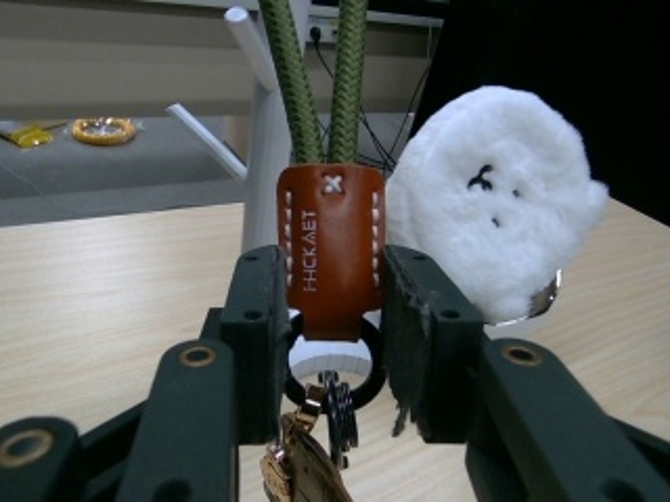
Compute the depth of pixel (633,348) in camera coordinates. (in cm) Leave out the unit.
40.1
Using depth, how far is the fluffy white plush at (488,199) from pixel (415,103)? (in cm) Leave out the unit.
176.7
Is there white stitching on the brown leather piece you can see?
Yes, there is.
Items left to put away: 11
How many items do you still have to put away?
11 items
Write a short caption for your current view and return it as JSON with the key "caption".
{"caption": "A gripper at a leather key holder on a green cord, beside a fluffy white plush"}
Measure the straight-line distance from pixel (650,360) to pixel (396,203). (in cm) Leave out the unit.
27.6
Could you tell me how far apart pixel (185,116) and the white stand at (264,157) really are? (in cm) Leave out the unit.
4.7
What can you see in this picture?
Two dark gripper fingers are around a brown leather key holder on a green cord, with a white stand and a fluffy white plush behind it on a light wood table.
